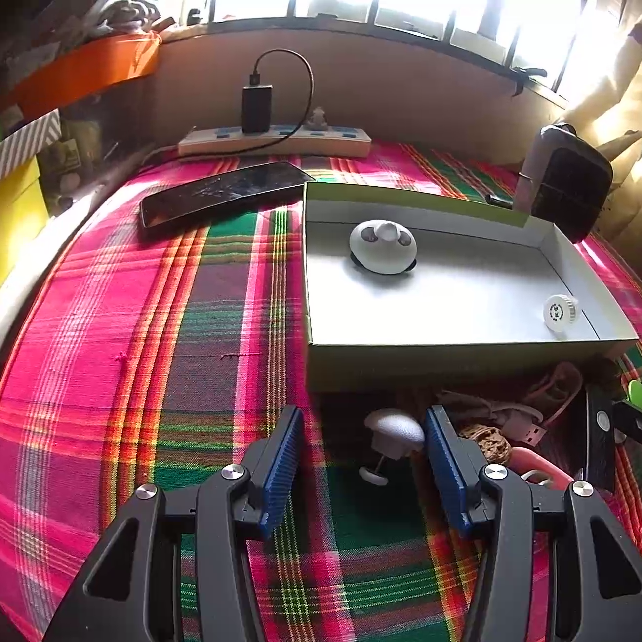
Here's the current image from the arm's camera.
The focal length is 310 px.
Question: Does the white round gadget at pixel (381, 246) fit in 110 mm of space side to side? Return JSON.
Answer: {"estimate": true}

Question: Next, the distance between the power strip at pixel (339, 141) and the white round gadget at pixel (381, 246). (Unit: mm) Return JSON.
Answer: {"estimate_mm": 238}

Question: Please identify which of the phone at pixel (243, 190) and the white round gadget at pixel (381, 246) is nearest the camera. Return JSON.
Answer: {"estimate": "white round gadget"}

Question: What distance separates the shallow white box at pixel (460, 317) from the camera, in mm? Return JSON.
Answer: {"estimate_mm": 182}

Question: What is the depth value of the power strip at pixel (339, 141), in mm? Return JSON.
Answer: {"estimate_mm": 327}

